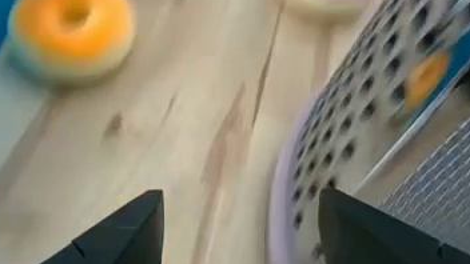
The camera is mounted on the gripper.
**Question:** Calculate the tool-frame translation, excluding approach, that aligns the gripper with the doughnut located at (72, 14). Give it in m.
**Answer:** Left by 0.10 metres, up by 0.03 metres

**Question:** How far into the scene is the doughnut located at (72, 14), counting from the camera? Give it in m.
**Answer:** About 0.29 metres

